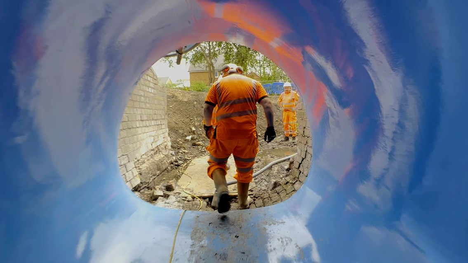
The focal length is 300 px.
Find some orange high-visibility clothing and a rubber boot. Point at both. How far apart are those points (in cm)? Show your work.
Orange high-visibility clothing: at (235, 124), depth ≈ 327.5 cm
Rubber boot: at (220, 192), depth ≈ 318.9 cm
Offset in the image plane ≈ 74.4 cm
Depth offset = 327.5 - 318.9 = 8.6 cm
Total distance = √(offset in the image plane² + depth offset²) = √(74.4² + 8.6²) = 74.9 cm
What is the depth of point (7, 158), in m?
1.924
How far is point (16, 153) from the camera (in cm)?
197.5
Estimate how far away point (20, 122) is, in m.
1.991
